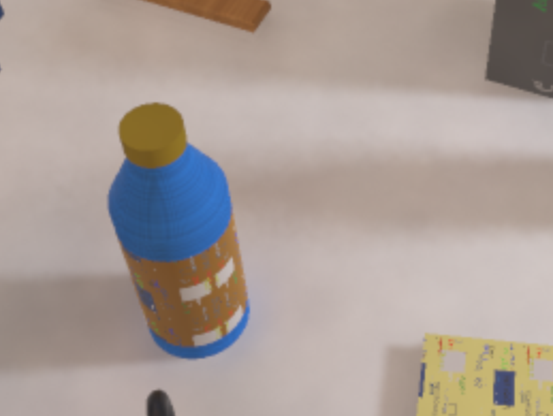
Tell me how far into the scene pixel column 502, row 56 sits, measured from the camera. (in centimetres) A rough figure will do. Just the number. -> 68
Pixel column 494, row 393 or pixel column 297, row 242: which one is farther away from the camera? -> pixel column 297, row 242
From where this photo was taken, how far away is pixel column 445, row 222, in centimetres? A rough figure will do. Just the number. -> 63
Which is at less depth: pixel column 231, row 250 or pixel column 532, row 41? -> pixel column 231, row 250
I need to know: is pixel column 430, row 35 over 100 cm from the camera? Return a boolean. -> False
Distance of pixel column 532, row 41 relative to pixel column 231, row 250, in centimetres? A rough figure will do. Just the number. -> 27
